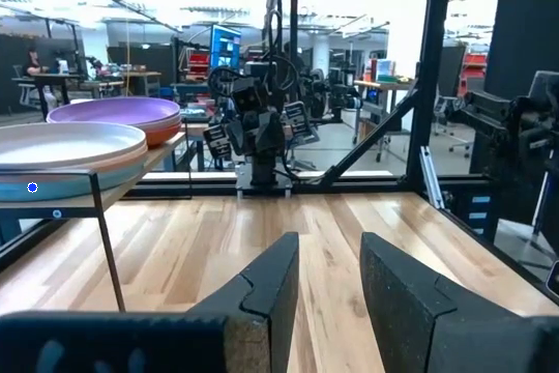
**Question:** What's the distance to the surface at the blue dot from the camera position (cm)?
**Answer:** around 30.0 cm

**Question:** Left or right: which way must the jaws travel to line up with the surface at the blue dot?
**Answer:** left

